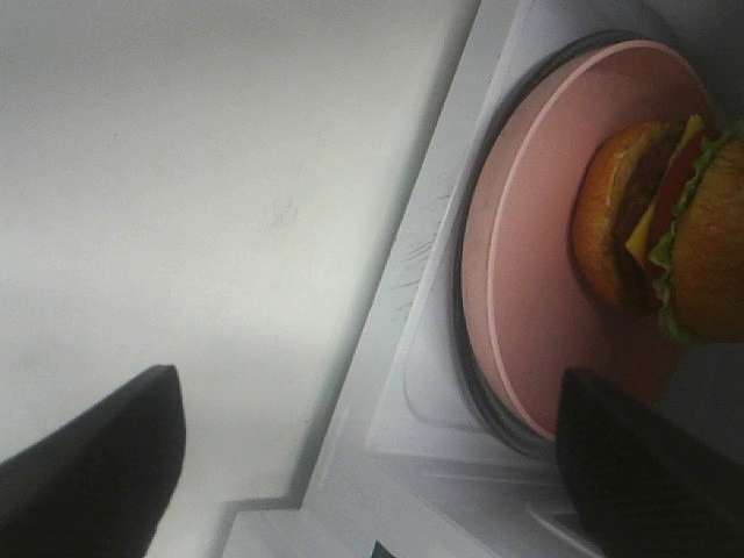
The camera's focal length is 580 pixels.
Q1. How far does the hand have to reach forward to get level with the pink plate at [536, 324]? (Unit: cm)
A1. 17.6

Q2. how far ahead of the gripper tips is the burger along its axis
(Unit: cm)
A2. 15.8

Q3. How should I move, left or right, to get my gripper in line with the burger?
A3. right

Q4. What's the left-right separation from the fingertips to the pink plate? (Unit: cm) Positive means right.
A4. +9.2

